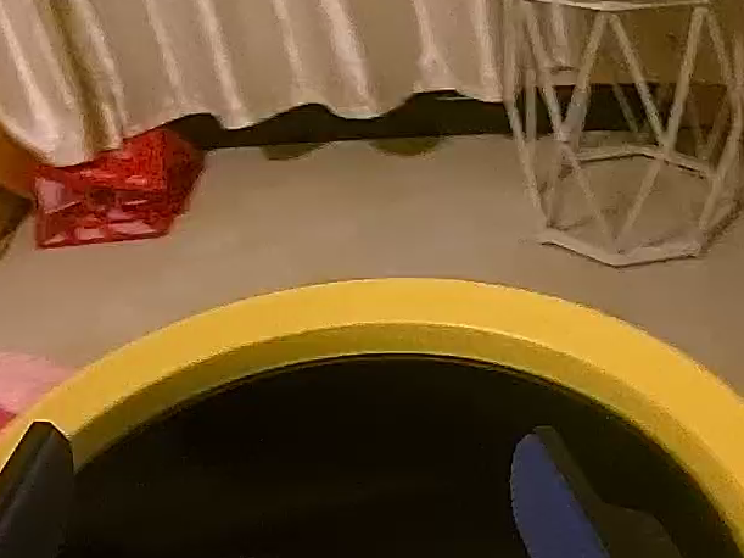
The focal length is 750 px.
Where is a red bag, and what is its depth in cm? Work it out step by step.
Pixel: (126, 194)
Edge pixels: (34, 194), (197, 178)
Apparent span = sqrt((197 - 34)^2 + (194 - 178)^2) = 164 px
True span ≈ 34.8 cm
Depth = focal length * true span / apparent span = 750 * 34.8 / 164 = 159.1 cm
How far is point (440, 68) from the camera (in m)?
1.284
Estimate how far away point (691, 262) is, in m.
0.990
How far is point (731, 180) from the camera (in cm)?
101.3
